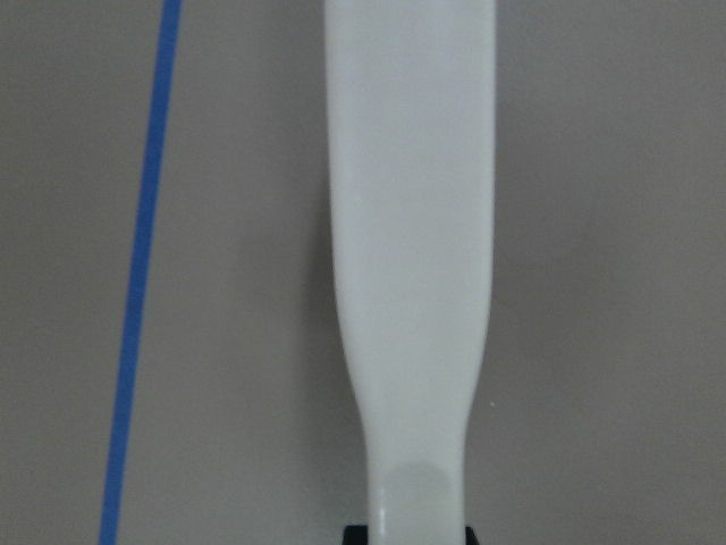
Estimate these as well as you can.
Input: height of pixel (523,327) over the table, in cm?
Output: 0.0
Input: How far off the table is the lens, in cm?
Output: 28.0
